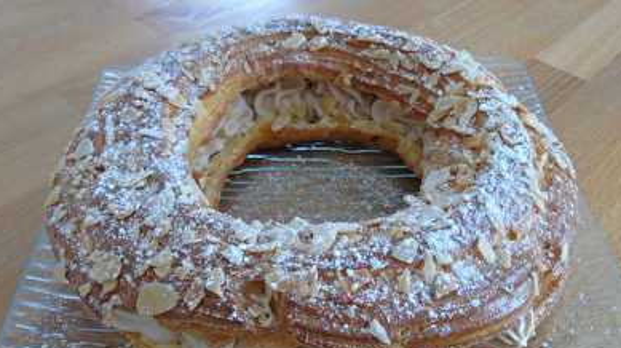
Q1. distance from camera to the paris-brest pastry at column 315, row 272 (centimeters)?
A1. Estimated at 43.5 centimeters.

